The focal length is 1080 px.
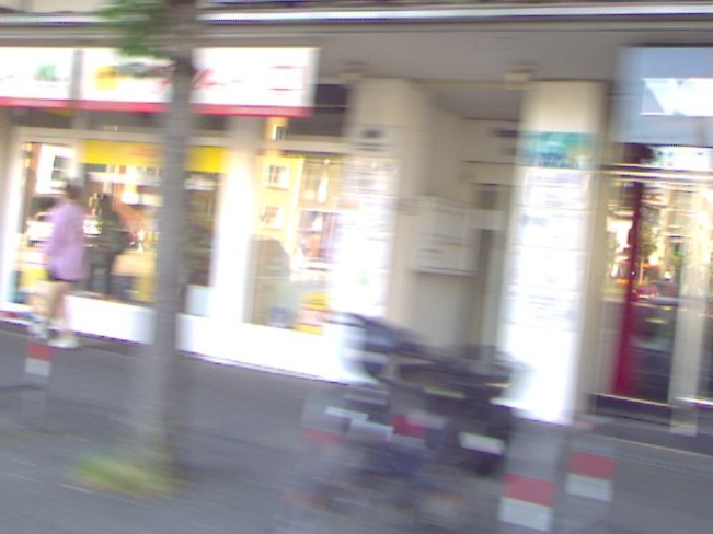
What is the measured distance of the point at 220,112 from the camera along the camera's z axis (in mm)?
9444

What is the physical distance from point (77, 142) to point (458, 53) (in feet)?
17.8

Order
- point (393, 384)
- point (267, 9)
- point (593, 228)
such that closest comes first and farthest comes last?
point (393, 384) < point (267, 9) < point (593, 228)

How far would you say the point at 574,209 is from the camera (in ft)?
31.0

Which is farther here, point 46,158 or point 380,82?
point 46,158

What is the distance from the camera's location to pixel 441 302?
1240 cm

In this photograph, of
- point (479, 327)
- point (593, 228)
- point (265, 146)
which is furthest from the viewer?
point (479, 327)

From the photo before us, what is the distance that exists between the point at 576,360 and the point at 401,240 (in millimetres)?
2118

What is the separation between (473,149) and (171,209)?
6724 mm

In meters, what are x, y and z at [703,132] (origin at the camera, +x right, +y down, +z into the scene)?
(2.39, -0.89, 7.42)

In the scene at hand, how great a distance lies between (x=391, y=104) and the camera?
1040 cm

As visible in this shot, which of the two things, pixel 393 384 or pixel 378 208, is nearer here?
pixel 393 384

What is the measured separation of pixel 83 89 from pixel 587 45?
15.8ft

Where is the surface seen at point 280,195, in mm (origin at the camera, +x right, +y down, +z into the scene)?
(-819, -749, 11667)

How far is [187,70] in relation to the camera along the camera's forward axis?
6.10 m

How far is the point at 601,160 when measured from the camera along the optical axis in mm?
9677

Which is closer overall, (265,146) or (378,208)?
(378,208)

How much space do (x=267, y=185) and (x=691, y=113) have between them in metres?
5.23

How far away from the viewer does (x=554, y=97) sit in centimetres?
956

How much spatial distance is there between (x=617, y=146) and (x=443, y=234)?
224cm

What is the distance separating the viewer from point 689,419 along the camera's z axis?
29.3 feet

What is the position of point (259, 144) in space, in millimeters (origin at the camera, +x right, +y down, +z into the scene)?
(-1013, -1223, 11283)

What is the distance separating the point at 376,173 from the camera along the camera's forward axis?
34.3 feet
